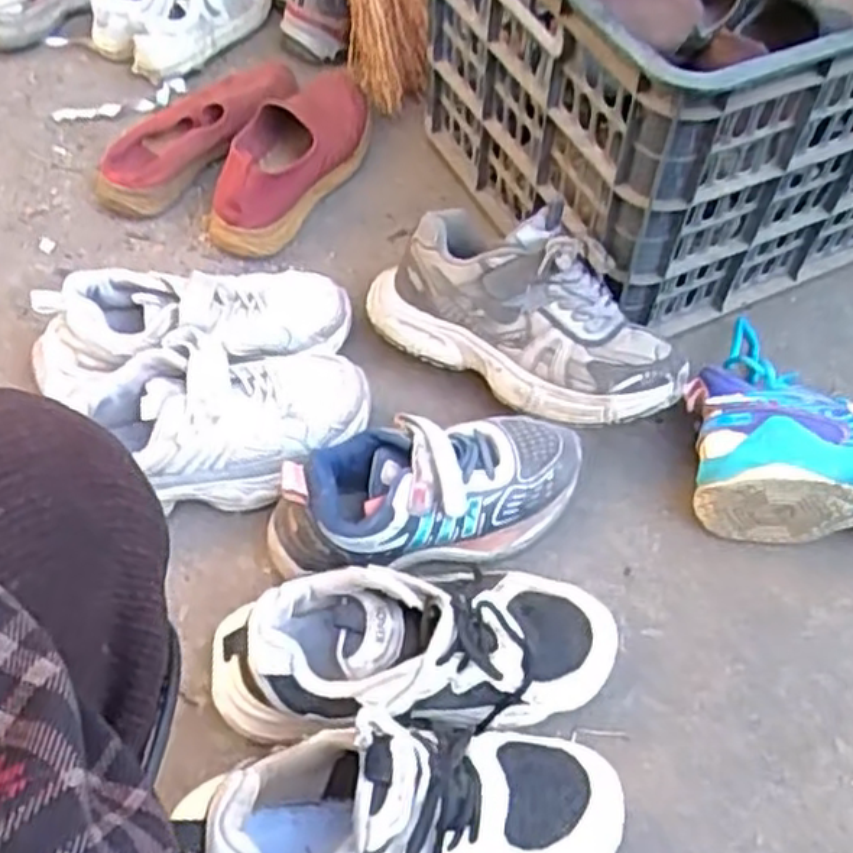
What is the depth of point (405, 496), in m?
0.595
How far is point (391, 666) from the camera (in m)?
0.520
